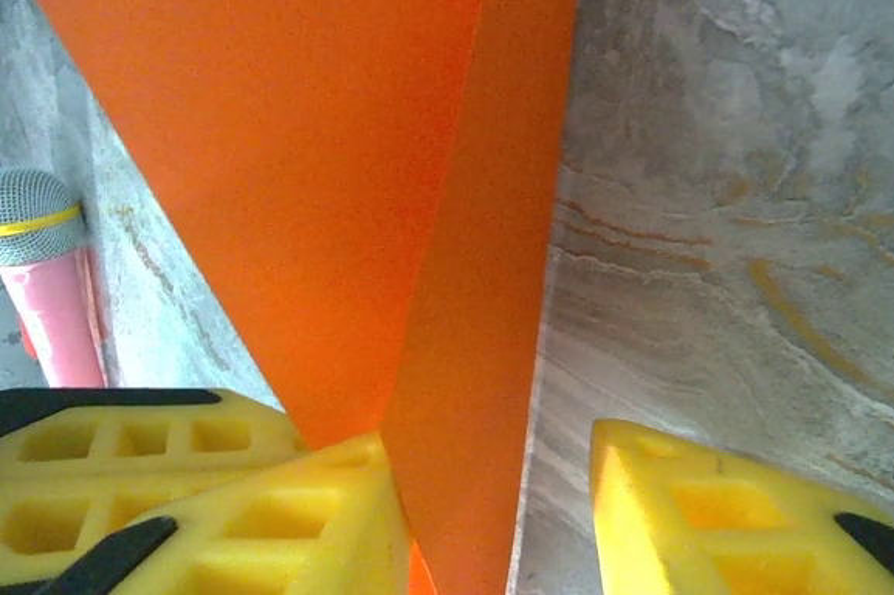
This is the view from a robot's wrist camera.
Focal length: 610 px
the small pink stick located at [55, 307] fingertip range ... 35.6 cm
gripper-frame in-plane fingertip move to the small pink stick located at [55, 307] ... 25.3 cm to the left, then 11.7 cm down
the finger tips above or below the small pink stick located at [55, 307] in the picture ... below
